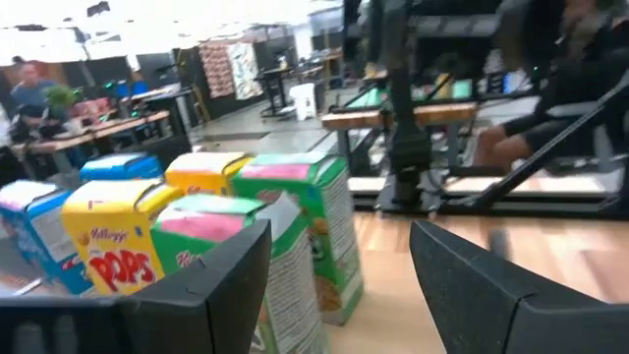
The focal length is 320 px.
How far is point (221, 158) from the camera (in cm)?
25.6
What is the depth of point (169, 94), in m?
3.80
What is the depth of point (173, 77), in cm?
395.0
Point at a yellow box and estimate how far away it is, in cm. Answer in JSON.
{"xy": [112, 207], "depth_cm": 19.9}
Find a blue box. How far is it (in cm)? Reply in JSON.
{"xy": [31, 200], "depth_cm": 23.8}
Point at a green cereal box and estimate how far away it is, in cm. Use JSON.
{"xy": [302, 175], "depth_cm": 19.6}
